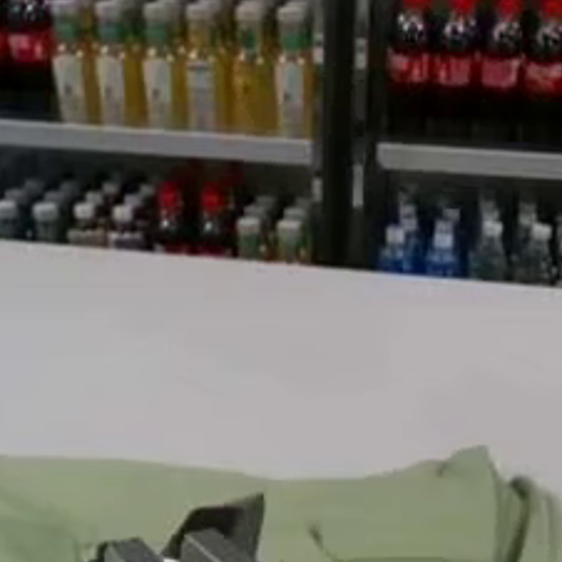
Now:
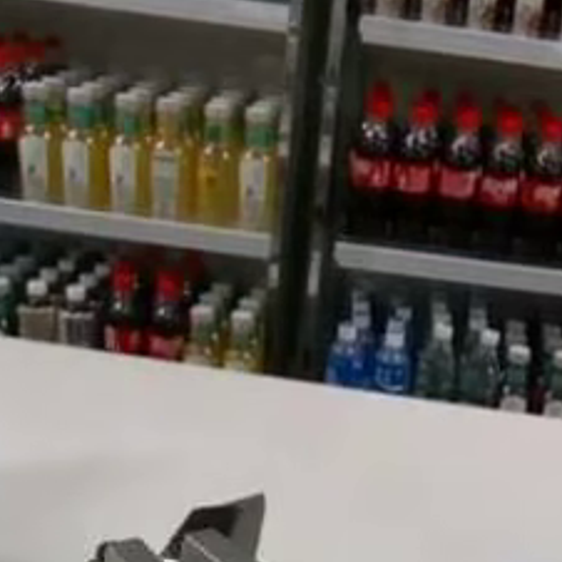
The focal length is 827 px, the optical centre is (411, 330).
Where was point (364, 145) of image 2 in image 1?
[401, 39]
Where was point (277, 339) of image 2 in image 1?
[325, 248]
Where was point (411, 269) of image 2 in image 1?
[456, 166]
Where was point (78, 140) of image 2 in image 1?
[110, 56]
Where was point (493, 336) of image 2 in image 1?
[544, 231]
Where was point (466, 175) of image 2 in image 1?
[508, 63]
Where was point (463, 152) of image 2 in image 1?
[504, 39]
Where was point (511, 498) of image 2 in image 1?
out of view
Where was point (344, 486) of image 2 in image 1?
[402, 369]
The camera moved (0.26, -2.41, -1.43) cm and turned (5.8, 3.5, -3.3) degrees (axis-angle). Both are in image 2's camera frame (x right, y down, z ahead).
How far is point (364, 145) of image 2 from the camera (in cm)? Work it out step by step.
In image 1: (401, 39)
Lens distortion: small
Without the rotation = (401, 39) rotated by (-5.8, -3.5, 3.3) degrees = (365, 128)
Shift in y = 128 - 145 = -17 px
Pixels from centre = 128 - 330 = -202 px
Depth = (focal length × move down - pixels from centre × move ahead) / shift = (827 × (-2.41) - (-202) × (-1.43)) / (-17) = (-1993.07 - 288.86) / (-17) = -2281.93 / (-17) = 134.2 cm
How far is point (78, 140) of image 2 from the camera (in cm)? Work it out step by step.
In image 1: (110, 56)
Lens distortion: small
Without the rotation = (110, 56) rotated by (-5.8, -3.5, 3.3) degrees = (75, 123)
Shift in y = 123 - 140 = -17 px
Pixels from centre = 123 - 330 = -207 px
Depth = (focal length × move down - pixels from centre × move ahead) / shift = (827 × (-2.41) - (-207) × (-1.43)) / (-17) = (-1993.07 - 296.01) / (-17) = -2289.08 / (-17) = 134.7 cm
